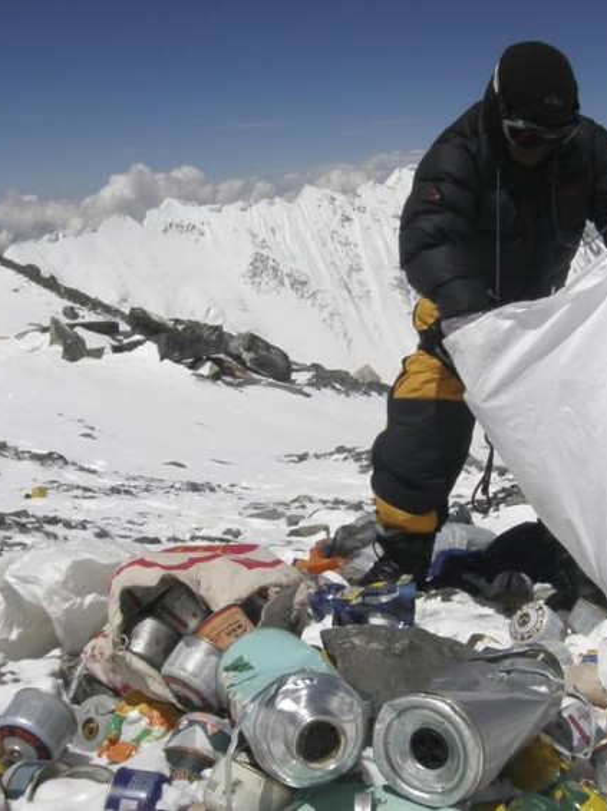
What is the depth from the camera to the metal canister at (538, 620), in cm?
395.6
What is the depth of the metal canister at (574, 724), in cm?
291.4
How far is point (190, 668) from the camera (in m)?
3.215
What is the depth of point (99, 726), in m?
3.312
